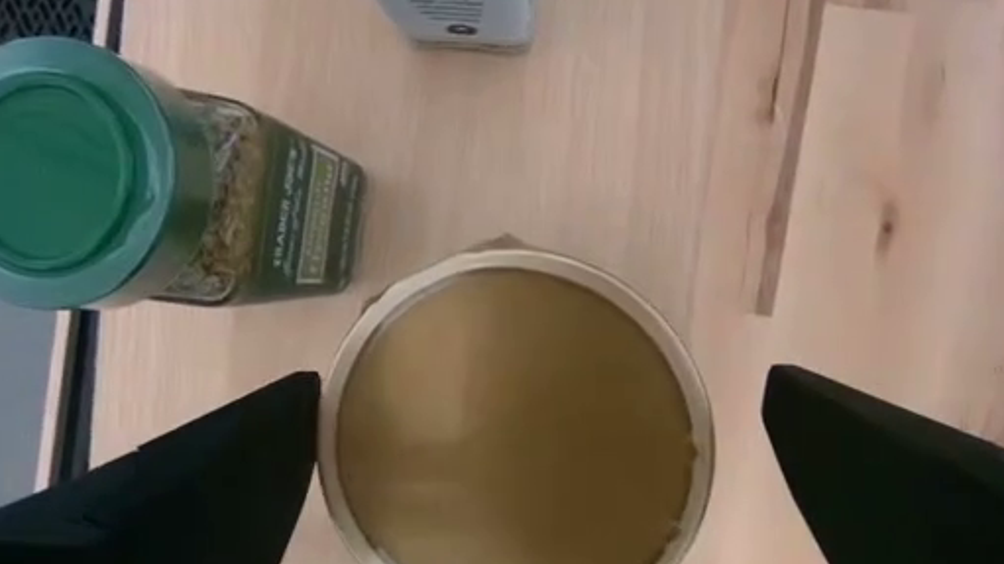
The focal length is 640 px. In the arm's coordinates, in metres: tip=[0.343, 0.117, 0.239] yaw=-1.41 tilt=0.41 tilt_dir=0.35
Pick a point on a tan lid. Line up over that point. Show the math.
Tan lid: at (517, 443)
Going straight down, the gripper lands at: (555, 398)
Error right in the image ~ -0.006 m
Error up in the image ~ -0.005 m
Image right, in the arm's axes = (cos(yaw), sin(yaw)) = (cos(-1.41), sin(-1.41)) = (0.160, -0.987)
Image up, in the arm's axes = (-sin(yaw), cos(yaw)) = (0.987, 0.160)
Move = error right * image right + error up * image up = -0.006 * (0.160, -0.987) + (-0.005) * (0.987, 0.160) = (-0.006, 0.005) m
Target = tip + move = (0.343, 0.117) + (-0.006, 0.005) = (0.337, 0.122) m
Distance to move = sqrt((-0.006)**2 + 0.005**2) = 0.008 m
Lined up before the move (within 0.02 m)? 0.008 < 0.02, so yes
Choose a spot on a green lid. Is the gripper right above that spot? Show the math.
Green lid: at (50, 168)
Going straight down, the gripper lands at: (555, 398)
Error right in the image ~ -0.081 m
Error up in the image ~ 0.038 m
Image right, in the arm's axes = (cos(yaw), sin(yaw)) = (cos(-1.41), sin(-1.41)) = (0.160, -0.987)
Image up, in the arm's axes = (-sin(yaw), cos(yaw)) = (0.987, 0.160)
Move = error right * image right + error up * image up = -0.081 * (0.160, -0.987) + 0.038 * (0.987, 0.160) = (0.025, 0.086) m
Target = tip + move = (0.343, 0.117) + (0.025, 0.086) = (0.368, 0.203) m
Distance to move = sqrt(0.025**2 + 0.086**2) = 0.090 m
Lined up (within 0.02 m)? 0.090 >= 0.02, so no
